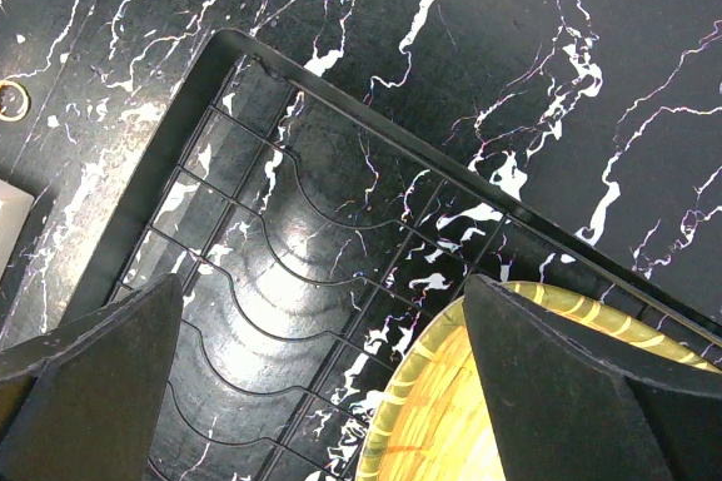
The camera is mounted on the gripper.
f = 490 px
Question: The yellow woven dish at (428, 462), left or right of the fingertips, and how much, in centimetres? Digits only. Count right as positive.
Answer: +5.5

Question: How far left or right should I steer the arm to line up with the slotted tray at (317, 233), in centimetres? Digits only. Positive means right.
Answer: -0.3

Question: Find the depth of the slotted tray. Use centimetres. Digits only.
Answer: 28.2

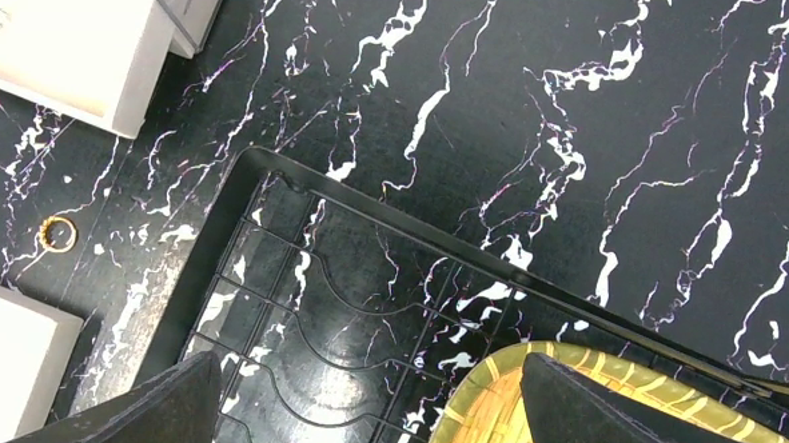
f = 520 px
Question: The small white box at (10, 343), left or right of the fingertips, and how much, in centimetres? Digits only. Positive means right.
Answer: -22.5

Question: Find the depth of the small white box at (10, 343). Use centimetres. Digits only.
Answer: 32.2

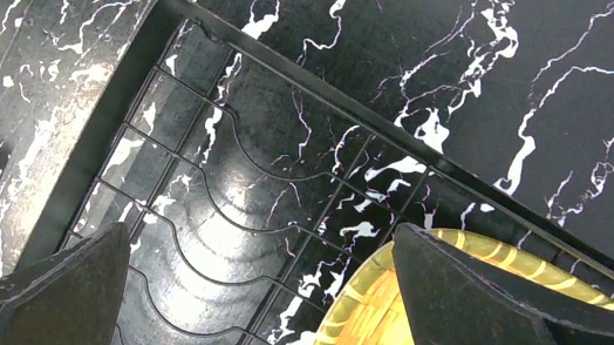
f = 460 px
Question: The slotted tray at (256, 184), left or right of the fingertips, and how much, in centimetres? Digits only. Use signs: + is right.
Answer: -0.3

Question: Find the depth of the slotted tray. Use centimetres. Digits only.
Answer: 28.4

